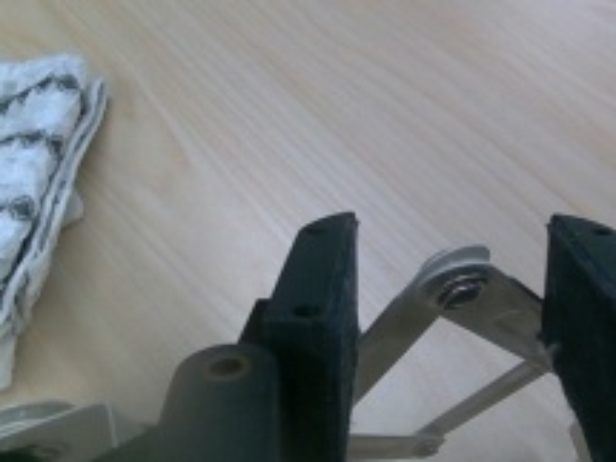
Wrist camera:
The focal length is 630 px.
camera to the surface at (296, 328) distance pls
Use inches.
3.0
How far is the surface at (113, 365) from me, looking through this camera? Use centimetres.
25.3
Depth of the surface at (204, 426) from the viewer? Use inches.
2.5
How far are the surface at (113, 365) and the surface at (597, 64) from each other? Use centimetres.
27.1
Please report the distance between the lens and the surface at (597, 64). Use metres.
0.308
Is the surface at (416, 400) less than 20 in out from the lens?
Yes.
